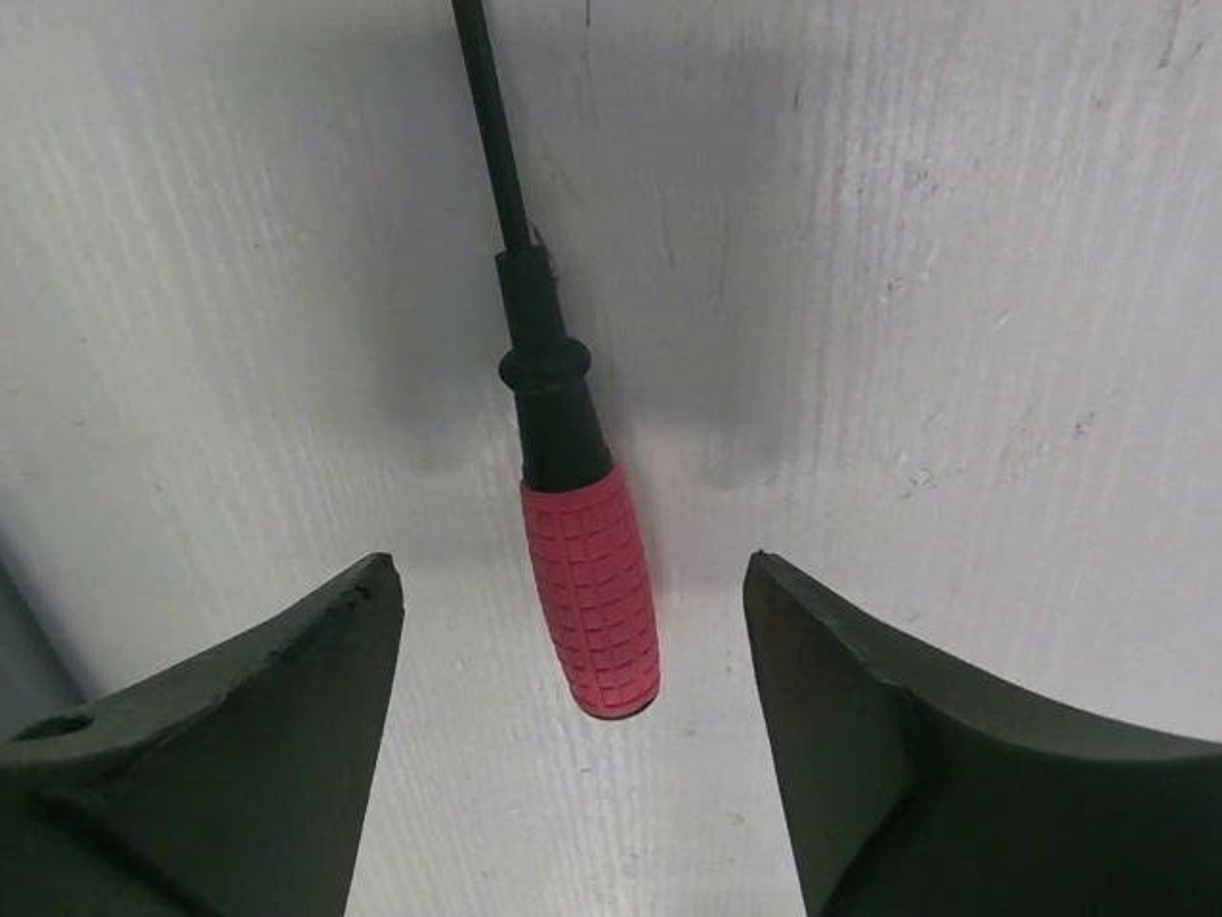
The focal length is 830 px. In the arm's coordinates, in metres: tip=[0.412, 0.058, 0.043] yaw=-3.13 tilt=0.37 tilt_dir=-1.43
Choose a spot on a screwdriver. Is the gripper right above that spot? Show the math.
Screwdriver: at (589, 562)
Going straight down, the gripper lands at: (576, 549)
Offset right in the picture ≈ 0.003 m
Offset up in the picture ≈ -0.003 m
Picture right, in the arm's axes = (cos(yaw), sin(yaw)) = (cos(-3.13), sin(-3.13)) = (-1.000, -0.012)
Picture up, in the arm's axes = (-sin(yaw), cos(yaw)) = (0.012, -1.000)
Move = offset right * picture right + offset up * picture up = 0.003 * (-1.000, -0.012) + (-0.003) * (0.012, -1.000) = (-0.003, 0.003) m
Goal = tip + move = (0.412, 0.058) + (-0.003, 0.003) = (0.409, 0.061) m
Length of the move = sqrt((-0.003)^2 + 0.003^2) = 0.004 m
Lined up (within 0.02 m)? 0.004 < 0.02, so yes
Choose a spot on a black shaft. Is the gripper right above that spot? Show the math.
Black shaft: at (505, 170)
Going straight down, the gripper lands at: (576, 549)
Offset right in the picture ≈ -0.011 m
Offset up in the picture ≈ 0.065 m
Picture right, in the arm's axes = (cos(yaw), sin(yaw)) = (cos(-3.13), sin(-3.13)) = (-1.000, -0.012)
Picture up, in the arm's axes = (-sin(yaw), cos(yaw)) = (0.012, -1.000)
Move = offset right * picture right + offset up * picture up = -0.011 * (-1.000, -0.012) + 0.065 * (0.012, -1.000) = (0.012, -0.065) m
Goal = tip + move = (0.412, 0.058) + (0.012, -0.065) = (0.424, -0.007) m
Length of the move = sqrt(0.012^2 + (-0.065)^2) = 0.066 m
Lined up (within 0.02 m)? 0.066 >= 0.02, so no
